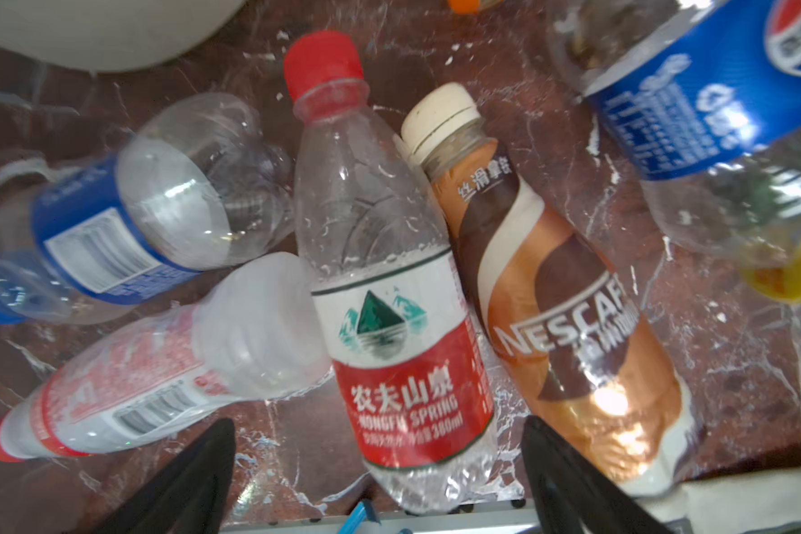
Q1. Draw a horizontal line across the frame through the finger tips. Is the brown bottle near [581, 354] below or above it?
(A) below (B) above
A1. B

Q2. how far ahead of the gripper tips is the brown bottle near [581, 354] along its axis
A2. 0.8in

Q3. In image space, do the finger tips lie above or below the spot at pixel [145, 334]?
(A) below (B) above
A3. A

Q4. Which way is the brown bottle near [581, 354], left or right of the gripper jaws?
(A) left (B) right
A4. B

